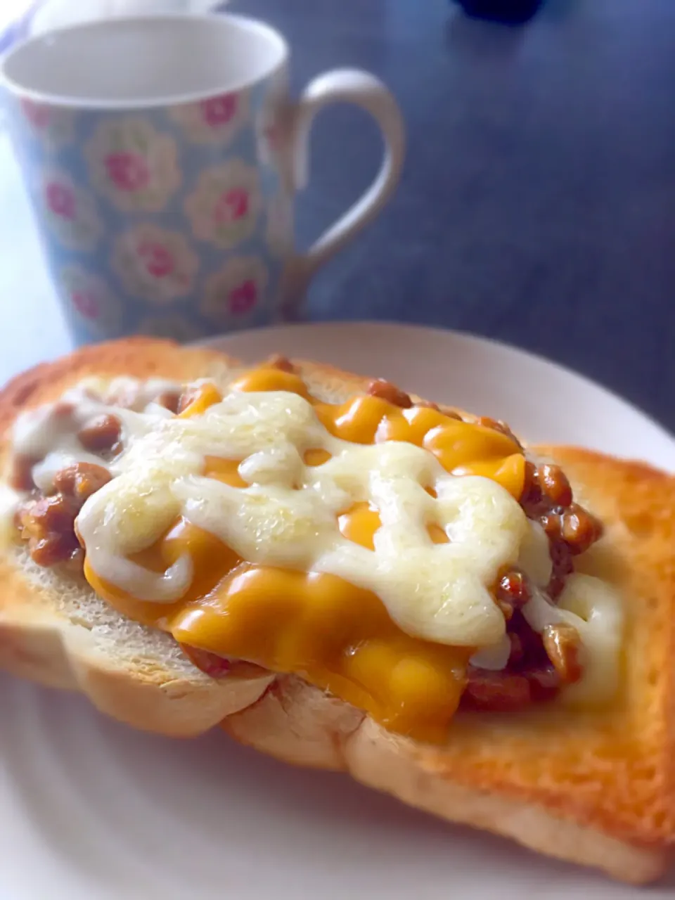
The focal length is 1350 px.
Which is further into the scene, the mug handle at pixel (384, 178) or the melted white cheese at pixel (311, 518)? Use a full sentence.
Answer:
Ranking the mug handle at pixel (384, 178) and the melted white cheese at pixel (311, 518) by depth, the farther comes out as the mug handle.
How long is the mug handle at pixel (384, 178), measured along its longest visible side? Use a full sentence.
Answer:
Based on the photo, the length of the mug handle at pixel (384, 178) is estimated at 0.065m.
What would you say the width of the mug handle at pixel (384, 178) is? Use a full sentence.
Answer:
A grasp on the mug handle at pixel (384, 178) requires a jaw opening of about 0.029m.
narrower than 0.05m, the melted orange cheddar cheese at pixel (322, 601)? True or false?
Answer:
False.
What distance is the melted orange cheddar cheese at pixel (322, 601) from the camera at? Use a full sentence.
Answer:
The z-distance from the camera to the melted orange cheddar cheese at pixel (322, 601) is 0.264m.
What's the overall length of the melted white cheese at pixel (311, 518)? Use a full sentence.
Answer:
From one end to the other, the melted white cheese at pixel (311, 518) is roughly 0.128m.
